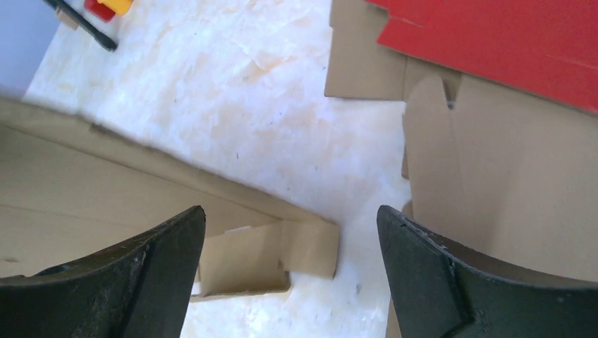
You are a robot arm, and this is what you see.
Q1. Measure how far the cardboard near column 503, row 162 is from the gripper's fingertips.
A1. Approximately 12.7 centimetres.

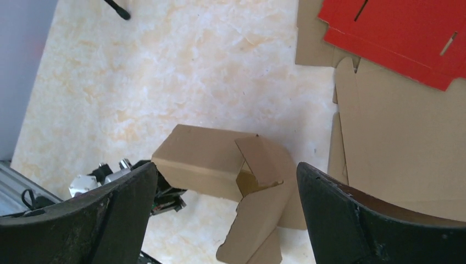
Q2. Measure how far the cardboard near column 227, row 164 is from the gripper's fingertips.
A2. Approximately 5.4 centimetres.

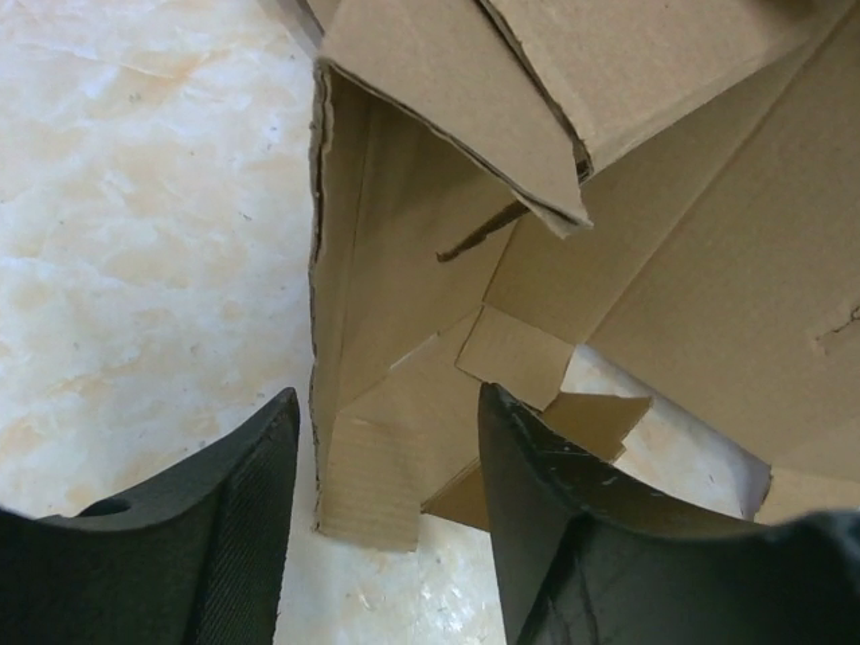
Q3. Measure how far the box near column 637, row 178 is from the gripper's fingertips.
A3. Approximately 10.7 centimetres.

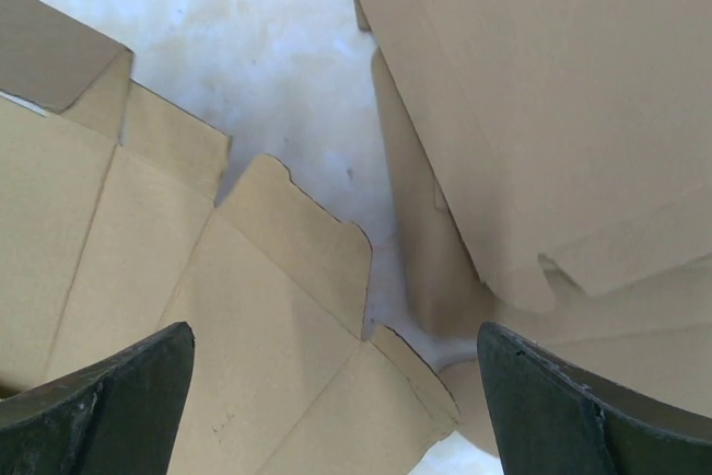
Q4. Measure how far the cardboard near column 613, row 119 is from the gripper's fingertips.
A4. Approximately 17.4 centimetres.

